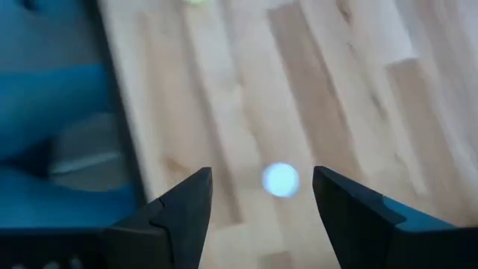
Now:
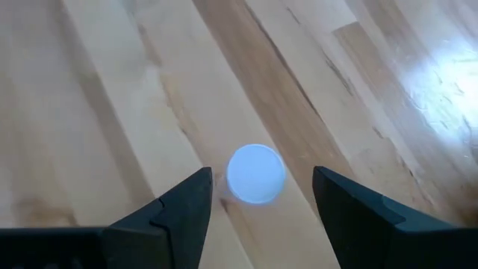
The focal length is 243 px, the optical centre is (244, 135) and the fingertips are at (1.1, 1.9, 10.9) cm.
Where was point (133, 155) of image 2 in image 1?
[221, 143]
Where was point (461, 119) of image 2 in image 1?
out of view
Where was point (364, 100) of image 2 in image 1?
[393, 127]
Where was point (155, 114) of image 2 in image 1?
[237, 120]
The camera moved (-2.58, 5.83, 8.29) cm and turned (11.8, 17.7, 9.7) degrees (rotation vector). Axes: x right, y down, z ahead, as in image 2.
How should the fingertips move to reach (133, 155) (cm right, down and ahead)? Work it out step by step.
Match in image 1: (221, 143)
Lens distortion: small
Corrected for the turn = (221, 143) rotated by (-11.8, -17.7, -9.7) degrees = (145, 208)
Shift in y = 208 - 155 = 53 px
Pixels from centre = 208 - 135 = 73 px
Depth = (focal length × move down - pixels from centre × move ahead) / shift = (243 × 5.83 - 73 × 8.29) / 53 = (1416.69 - 605.17) / 53 = 811.52 / 53 = 15.3 cm
Right of the camera = (x - centre x) × depth / focal length = (133 - 244) × 15.3 / 243 = -7.0 cm
Down from the camera = (y - centre y) × depth / focal length = (155 - 135) × 15.3 / 243 = 1.3 cm
From the fingertips = (right, down, depth) - fingertips = (-7.0, 1.3, 15.3) - (1.1, 1.9, 10.9) = (-8.1, -0.6, 4.4) cm
Would the fingertips close on that exact spot? no
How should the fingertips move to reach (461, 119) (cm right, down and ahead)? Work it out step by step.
Match in image 1: out of view, so can't triangulate
Depth by eye ≈ 21.3 cm
Right of the camera ≈ 19.3 cm
Down from the camera ≈ -1.4 cm
From the fingertips = (right, down, depth) - fingertips = (19.3, -1.4, 21.3) - (1.1, 1.9, 10.9) = (18.2, -3.3, 10.4) cm
Would the fingertips close on that exact spot? no
